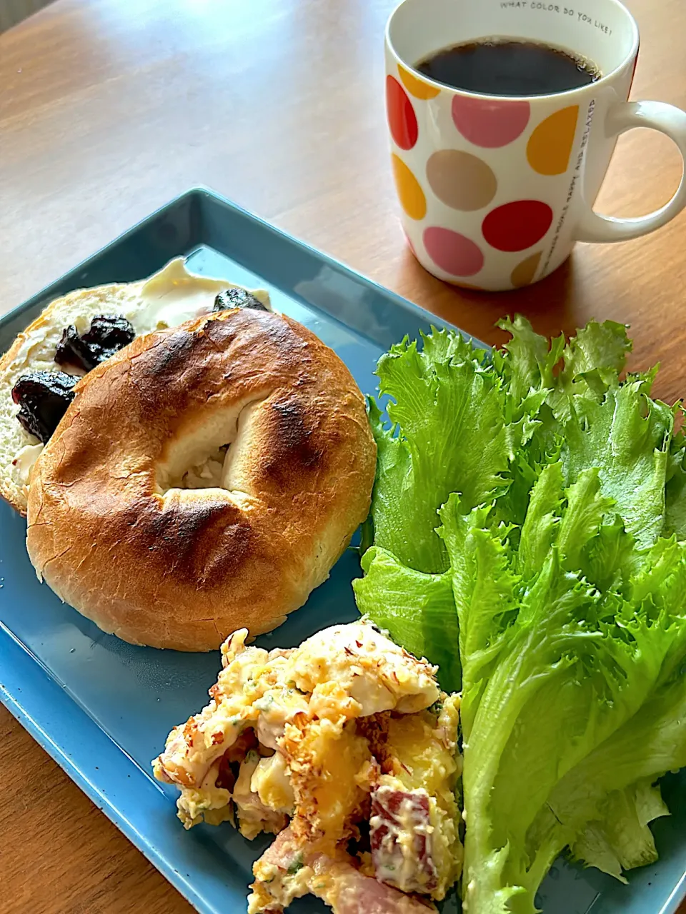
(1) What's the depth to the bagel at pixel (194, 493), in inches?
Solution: 16.0 in.
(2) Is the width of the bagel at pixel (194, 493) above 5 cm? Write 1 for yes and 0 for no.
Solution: 1
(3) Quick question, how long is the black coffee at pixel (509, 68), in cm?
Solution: 6.0 cm.
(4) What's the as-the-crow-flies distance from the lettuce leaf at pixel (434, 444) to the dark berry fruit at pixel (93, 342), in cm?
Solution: 12.6 cm.
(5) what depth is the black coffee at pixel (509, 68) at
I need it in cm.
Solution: 45.7 cm.
